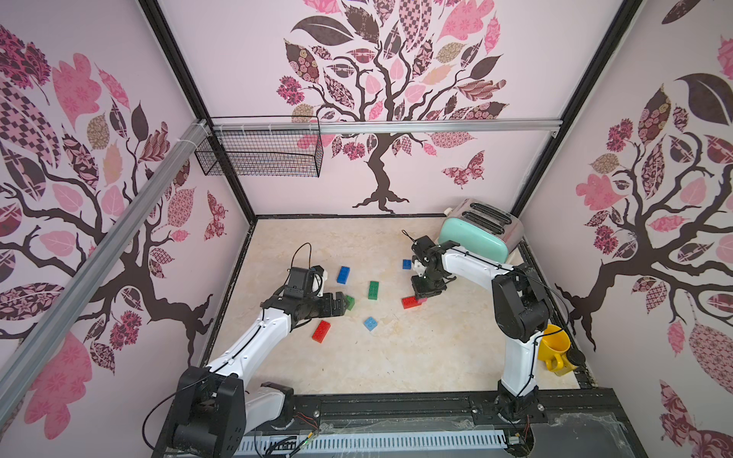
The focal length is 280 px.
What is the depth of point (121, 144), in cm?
62.6
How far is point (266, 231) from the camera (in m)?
1.23
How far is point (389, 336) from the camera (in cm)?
89.7
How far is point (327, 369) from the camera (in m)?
0.83
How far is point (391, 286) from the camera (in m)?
1.02
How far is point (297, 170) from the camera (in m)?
0.88
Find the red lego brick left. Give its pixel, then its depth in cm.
(319, 334), 88.3 cm
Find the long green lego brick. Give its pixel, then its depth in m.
(373, 286), 1.000 m
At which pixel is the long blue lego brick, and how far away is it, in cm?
(343, 278), 101.4 cm
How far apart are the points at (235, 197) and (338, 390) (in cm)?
84.1
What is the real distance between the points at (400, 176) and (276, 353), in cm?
79.6
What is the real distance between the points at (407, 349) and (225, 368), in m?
0.57
